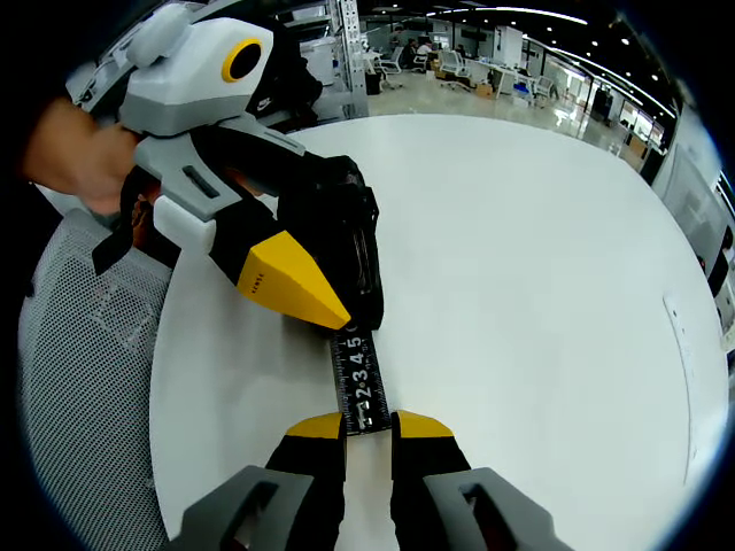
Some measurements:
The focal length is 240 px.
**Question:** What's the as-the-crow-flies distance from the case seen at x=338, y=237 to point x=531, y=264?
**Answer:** 15.3 centimetres

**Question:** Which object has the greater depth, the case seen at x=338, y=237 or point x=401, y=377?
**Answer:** Point x=401, y=377

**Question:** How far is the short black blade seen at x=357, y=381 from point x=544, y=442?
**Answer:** 12.7 centimetres

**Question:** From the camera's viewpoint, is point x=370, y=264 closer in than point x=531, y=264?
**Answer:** Yes

